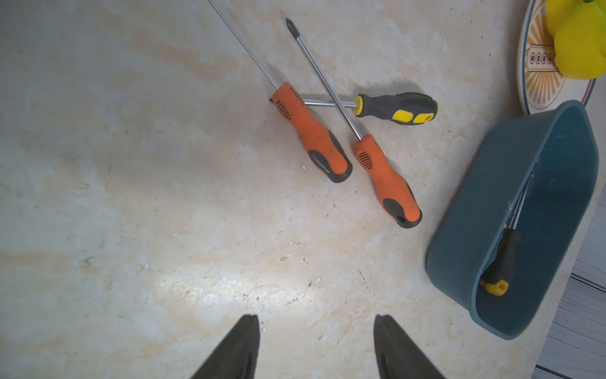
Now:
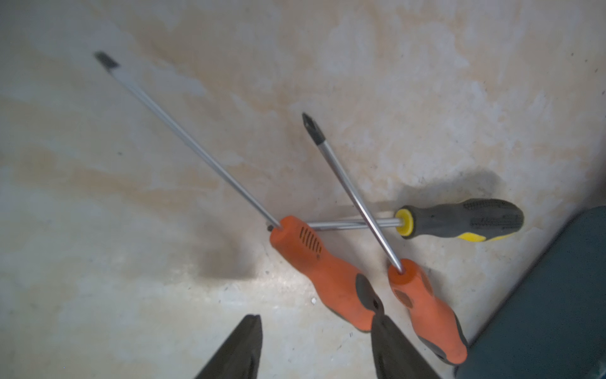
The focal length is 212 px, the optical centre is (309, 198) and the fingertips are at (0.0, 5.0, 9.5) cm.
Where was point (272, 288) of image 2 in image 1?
[274, 149]
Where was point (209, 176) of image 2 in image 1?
[233, 58]
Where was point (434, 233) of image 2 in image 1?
[378, 115]
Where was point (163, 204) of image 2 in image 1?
[206, 73]
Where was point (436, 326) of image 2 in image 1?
[391, 184]
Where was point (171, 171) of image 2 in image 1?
[211, 51]
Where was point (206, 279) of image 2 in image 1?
[231, 134]
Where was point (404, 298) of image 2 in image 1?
[365, 161]
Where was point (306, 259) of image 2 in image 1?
[295, 108]
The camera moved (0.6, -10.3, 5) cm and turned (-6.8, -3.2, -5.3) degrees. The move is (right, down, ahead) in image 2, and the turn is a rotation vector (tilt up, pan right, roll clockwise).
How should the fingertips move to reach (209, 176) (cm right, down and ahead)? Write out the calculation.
Match in image 1: (233, 58)
Lens distortion: small, but non-square pixels can throw off triangulation
Depth ≈ 8.8 cm
Right of the camera = (x - centre x) * depth / focal length = (209 - 309) * 8.8 / 212 = -4.2 cm
Down from the camera = (y - centre y) * depth / focal length = (176 - 198) * 8.8 / 212 = -0.9 cm
Offset = (right, down, depth) - fingertips = (-4.2, -0.9, 8.8) - (0.0, 5.0, 9.5) = (-4.2, -5.9, -0.7) cm
Would the fingertips close on that exact spot? no
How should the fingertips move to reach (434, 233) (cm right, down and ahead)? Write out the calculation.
Match in image 1: (378, 115)
Lens distortion: small, but non-square pixels can throw off triangulation
Depth ≈ 11.6 cm
Right of the camera = (x - centre x) * depth / focal length = (434 - 309) * 11.6 / 212 = 6.8 cm
Down from the camera = (y - centre y) * depth / focal length = (233 - 198) * 11.6 / 212 = 1.9 cm
Offset = (right, down, depth) - fingertips = (6.8, 1.9, 11.6) - (0.0, 5.0, 9.5) = (6.8, -3.1, 2.1) cm
Would the fingertips close on that exact spot? no
